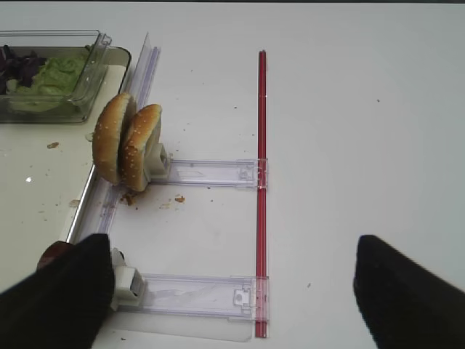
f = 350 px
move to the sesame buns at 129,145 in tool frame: Left 9.1 cm, down 2.6 cm, forward 19.9 cm
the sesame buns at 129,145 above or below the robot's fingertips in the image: Above
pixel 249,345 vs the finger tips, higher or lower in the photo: Lower
